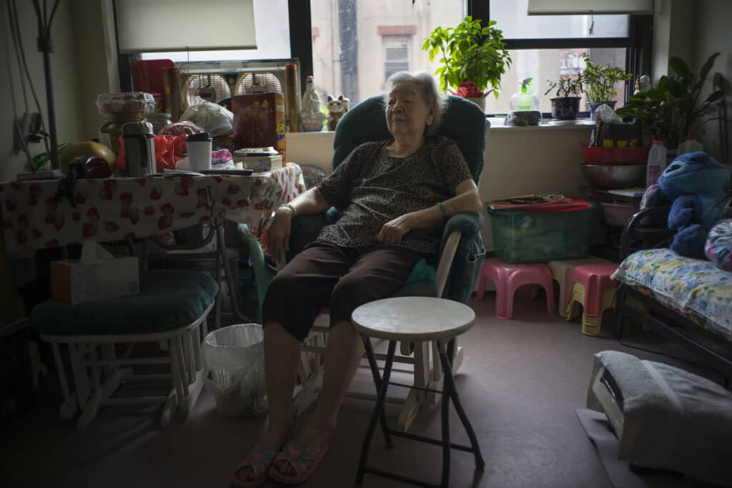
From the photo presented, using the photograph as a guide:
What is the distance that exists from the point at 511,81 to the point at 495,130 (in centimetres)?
47

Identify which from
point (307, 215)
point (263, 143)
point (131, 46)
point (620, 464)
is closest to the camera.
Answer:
point (620, 464)

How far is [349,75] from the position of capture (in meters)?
3.43

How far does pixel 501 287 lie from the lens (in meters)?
2.94

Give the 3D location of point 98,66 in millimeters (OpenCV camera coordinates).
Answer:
(-1452, -960, 3068)

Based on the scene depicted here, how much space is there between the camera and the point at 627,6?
330 centimetres

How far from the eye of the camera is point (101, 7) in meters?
3.02

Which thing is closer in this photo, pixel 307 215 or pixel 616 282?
pixel 307 215

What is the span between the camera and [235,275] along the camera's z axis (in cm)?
284

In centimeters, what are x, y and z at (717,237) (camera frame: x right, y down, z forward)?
(132, -2, 213)

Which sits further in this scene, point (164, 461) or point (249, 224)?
point (249, 224)

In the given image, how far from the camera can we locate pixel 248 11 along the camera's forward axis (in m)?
3.14

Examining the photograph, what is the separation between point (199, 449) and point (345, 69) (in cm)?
240

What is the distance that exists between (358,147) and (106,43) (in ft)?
5.67

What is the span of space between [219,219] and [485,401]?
1.19 m

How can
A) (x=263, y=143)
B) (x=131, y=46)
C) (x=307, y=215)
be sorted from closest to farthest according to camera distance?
(x=307, y=215) < (x=263, y=143) < (x=131, y=46)

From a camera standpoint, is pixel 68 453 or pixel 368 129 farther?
pixel 368 129

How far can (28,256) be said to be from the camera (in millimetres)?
2055

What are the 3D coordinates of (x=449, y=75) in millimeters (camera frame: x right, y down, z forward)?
(468, -937, 3148)

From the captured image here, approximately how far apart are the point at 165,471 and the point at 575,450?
1.22m

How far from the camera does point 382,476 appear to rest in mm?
1503

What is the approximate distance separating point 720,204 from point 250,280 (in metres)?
2.20

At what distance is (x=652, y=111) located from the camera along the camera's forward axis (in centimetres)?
304
